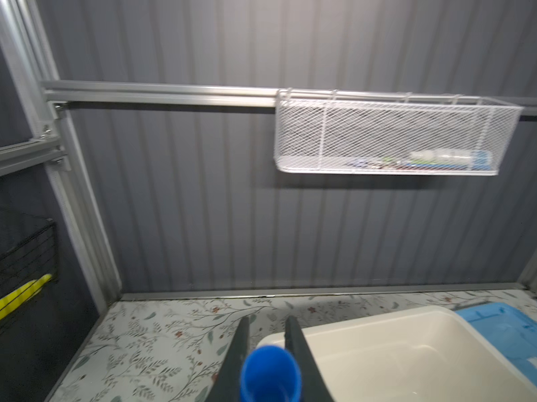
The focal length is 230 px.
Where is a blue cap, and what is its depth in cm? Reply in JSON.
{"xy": [270, 374], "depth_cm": 6.5}
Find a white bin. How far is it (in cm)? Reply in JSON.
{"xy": [416, 355], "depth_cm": 37.9}
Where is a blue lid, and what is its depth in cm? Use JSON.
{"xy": [507, 325], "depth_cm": 52.3}
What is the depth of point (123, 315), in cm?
53.7
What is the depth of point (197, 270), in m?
0.609
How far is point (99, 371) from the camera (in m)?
0.430
